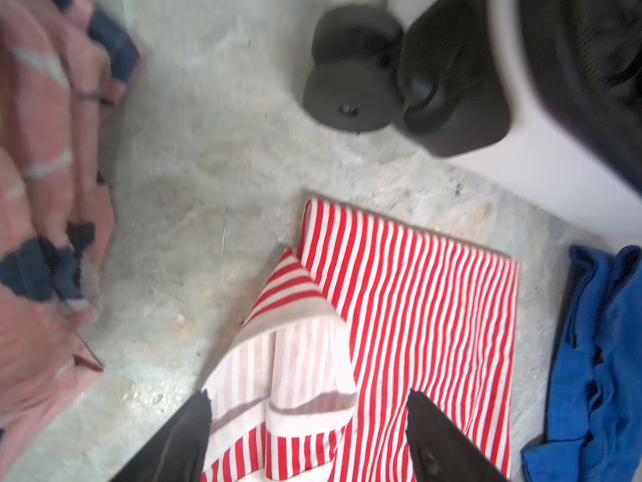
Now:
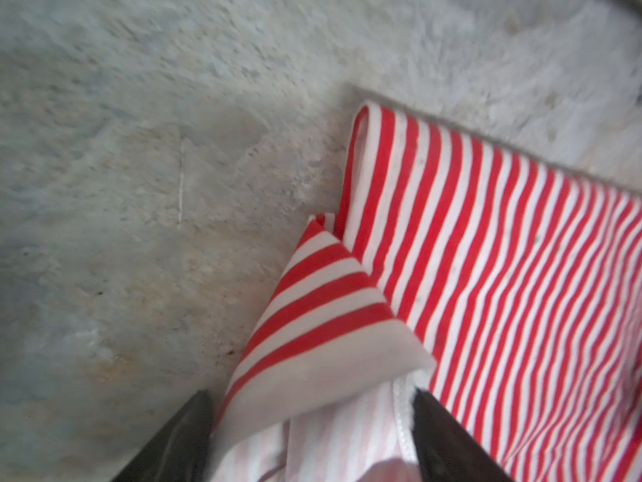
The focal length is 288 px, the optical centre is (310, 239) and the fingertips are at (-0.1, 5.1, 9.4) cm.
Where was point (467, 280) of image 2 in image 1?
[366, 285]
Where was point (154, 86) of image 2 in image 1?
[216, 190]
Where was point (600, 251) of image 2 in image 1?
[443, 272]
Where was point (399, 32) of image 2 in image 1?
[326, 165]
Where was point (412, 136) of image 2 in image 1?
[332, 213]
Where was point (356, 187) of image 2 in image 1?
[306, 236]
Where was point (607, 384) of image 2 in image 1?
[465, 357]
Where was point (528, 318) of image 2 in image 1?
[407, 310]
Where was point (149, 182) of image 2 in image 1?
[209, 232]
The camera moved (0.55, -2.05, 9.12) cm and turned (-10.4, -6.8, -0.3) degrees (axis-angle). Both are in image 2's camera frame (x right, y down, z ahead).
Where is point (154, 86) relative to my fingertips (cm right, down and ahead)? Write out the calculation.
Same point in image 1: (216, 190)
Lens distortion: small
Without the rotation = (216, 190) rotated by (10.4, 6.8, 0.3) degrees = (249, 136)
Parallax in x = 249 - 154 = 95 px
Pixels from centre = 249 - 310 = -61 px
Depth = (focal length * move right - pixels from centre * move ahead) / parallax = (288 * 0.55 - (-61) * 9.12) / 95 = (158.4 - (-556.32)) / 95 = 714.72 / 95 = 7.5 cm
Right of the camera ≈ -4.1 cm
Down from the camera ≈ -3.7 cm
From the fingertips = (right, down, depth) - fingertips = (-4.1, -3.7, 7.5) - (-0.1, 5.1, 9.4) = (-4.0, -8.8, -1.9) cm
Is that point where the fingertips would close? no
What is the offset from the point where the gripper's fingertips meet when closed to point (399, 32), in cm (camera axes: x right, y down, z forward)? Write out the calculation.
Same point in image 1: (326, 165)
Lens distortion: small
Without the rotation = (326, 165) rotated by (10.4, 6.8, 0.3) degrees = (364, 104)
Parallax in y = 104 - 32 = 72 px
Pixels from centre = 104 - 239 = -135 px
Depth = (focal length * move down - pixels from centre * move ahead) / parallax = (288 * (-2.05) - (-135) * 9.12) / 72 = (-590.4 - (-1231.2)) / 72 = 640.8 / 72 = 8.9 cm
Right of the camera ≈ 2.8 cm
Down from the camera ≈ -6.0 cm
From the fingertips = (right, down, depth) - fingertips = (2.8, -6.0, 8.9) - (-0.1, 5.1, 9.4) = (2.9, -11.1, -0.5) cm
Is that point where the fingertips would close? no
